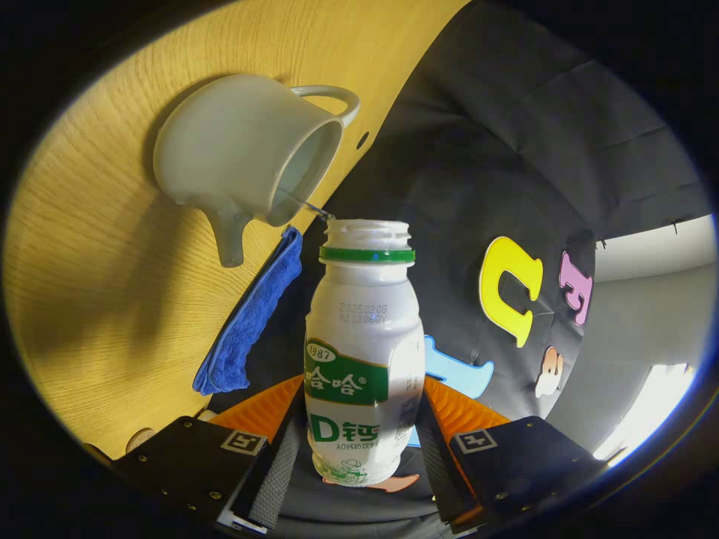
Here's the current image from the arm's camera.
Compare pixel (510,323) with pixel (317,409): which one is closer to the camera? pixel (317,409)
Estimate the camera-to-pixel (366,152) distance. 504 millimetres
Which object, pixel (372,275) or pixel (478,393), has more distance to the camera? pixel (478,393)
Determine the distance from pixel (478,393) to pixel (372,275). 635 millimetres
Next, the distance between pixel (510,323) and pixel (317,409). 643 millimetres
